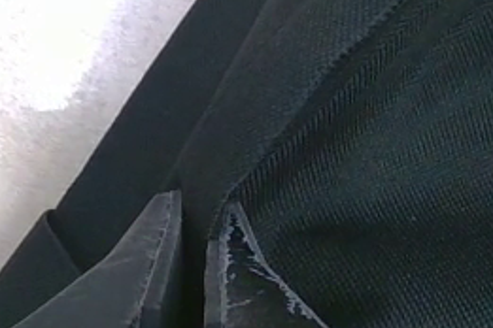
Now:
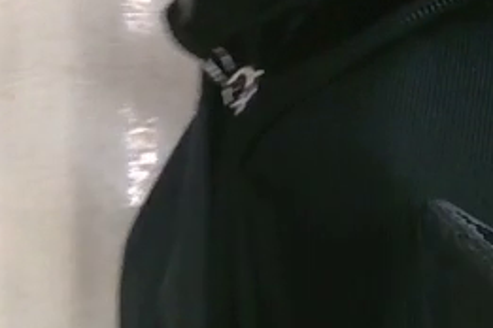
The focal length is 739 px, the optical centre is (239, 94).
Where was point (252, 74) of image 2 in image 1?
moved
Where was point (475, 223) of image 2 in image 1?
on the gripper
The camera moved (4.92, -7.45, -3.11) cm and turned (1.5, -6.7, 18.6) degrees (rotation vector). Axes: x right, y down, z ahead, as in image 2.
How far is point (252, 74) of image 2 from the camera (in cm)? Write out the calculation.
In image 1: it moved, so can't triangulate
Depth ≈ 16.5 cm
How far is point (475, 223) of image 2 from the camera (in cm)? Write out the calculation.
In image 1: it moves with the camera, so can't triangulate
Depth ≈ 13.0 cm
